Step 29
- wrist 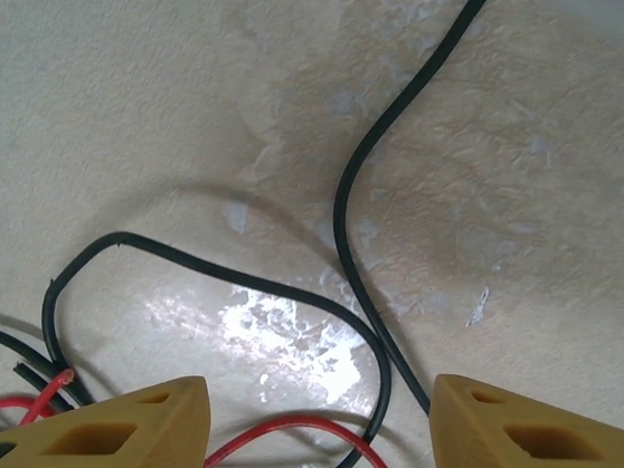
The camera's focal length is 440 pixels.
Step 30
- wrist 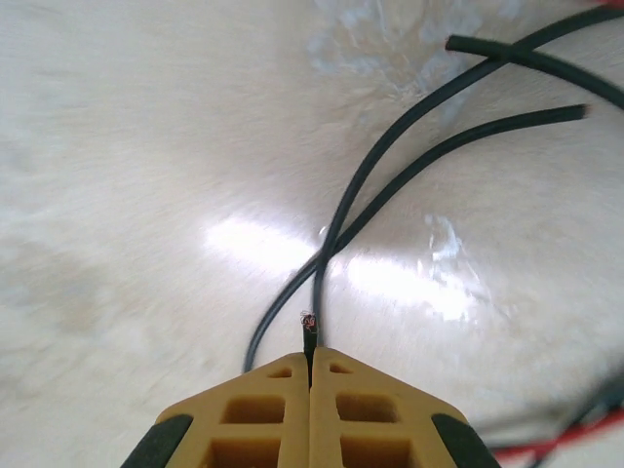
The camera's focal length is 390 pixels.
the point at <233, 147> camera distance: 11 centimeters
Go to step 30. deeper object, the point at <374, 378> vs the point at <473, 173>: The point at <473, 173>
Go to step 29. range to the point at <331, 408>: 13 centimeters
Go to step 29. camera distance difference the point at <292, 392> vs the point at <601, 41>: 3 centimeters
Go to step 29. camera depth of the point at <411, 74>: 11 centimeters
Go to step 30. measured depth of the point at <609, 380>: 12 centimeters
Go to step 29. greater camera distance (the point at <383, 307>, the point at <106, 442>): The point at <383, 307>
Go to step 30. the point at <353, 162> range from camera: 11 centimeters
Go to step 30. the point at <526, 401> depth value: 13 centimeters
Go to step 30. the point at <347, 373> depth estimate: 8 centimeters
